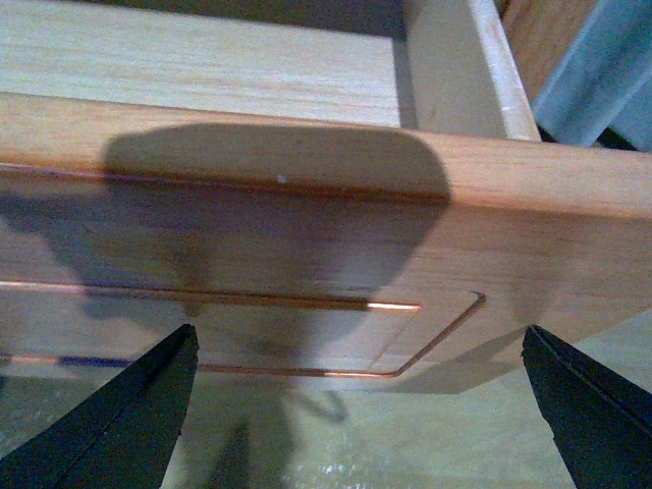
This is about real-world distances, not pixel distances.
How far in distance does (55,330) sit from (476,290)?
11.3cm

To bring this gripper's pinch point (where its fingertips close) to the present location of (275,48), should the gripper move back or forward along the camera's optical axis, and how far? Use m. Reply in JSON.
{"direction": "forward", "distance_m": 0.133}

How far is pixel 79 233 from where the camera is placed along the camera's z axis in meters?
0.071

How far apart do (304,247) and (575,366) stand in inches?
2.39

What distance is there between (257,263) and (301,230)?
1.5 cm

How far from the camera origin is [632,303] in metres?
0.095

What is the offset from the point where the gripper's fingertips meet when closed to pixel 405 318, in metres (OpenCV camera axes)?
(0.012, -0.005, 0.003)

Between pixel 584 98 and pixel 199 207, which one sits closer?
pixel 199 207

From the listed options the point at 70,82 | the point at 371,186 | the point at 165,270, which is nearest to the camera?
the point at 371,186

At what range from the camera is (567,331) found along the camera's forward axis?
11.0 centimetres

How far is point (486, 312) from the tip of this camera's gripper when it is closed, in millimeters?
32

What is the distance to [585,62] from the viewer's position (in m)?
0.532

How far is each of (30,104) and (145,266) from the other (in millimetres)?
34

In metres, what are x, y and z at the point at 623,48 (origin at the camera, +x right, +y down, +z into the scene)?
(0.367, -0.248, 0.496)

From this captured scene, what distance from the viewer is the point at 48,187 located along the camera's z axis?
0.200ft

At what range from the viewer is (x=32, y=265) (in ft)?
0.268

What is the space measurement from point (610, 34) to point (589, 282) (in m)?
0.575

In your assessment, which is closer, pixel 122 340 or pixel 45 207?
pixel 45 207

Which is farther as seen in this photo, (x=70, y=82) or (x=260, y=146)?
(x=70, y=82)

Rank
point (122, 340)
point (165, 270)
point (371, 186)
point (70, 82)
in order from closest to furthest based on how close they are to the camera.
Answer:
point (371, 186) < point (165, 270) < point (122, 340) < point (70, 82)

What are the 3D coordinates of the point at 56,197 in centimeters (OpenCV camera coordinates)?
(-4.2, -0.8, 6.3)

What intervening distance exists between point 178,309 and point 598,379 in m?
0.093

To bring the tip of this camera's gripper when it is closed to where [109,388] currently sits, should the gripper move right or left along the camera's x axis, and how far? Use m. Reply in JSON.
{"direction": "left", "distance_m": 0.049}

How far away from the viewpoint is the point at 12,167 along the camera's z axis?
0.058 m

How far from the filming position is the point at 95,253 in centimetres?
7.7

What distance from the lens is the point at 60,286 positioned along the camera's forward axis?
3.59 inches

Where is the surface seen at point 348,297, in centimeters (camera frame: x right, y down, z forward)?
(0.5, 1.1, 9.3)
